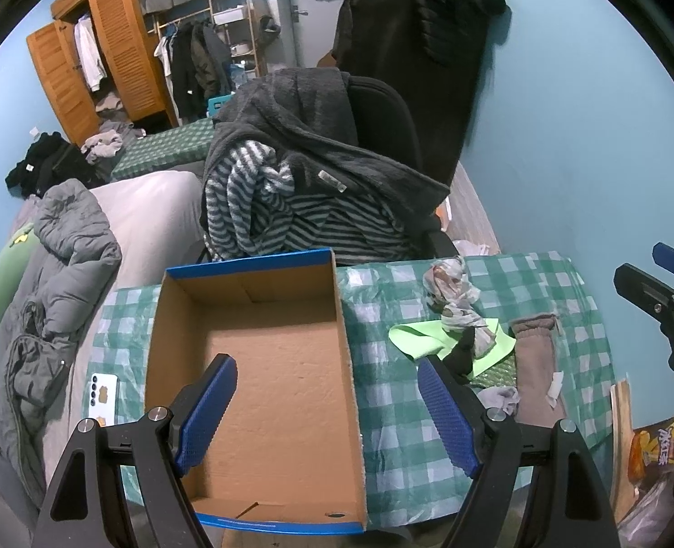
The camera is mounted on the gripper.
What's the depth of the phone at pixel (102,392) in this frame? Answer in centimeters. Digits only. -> 31.4
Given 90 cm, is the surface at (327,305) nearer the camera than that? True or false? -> True.
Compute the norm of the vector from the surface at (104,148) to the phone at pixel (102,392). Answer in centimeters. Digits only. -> 187.1
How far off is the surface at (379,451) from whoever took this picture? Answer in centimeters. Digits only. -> 29.6
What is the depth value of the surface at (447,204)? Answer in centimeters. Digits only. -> 92.3
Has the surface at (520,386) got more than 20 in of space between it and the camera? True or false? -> False.
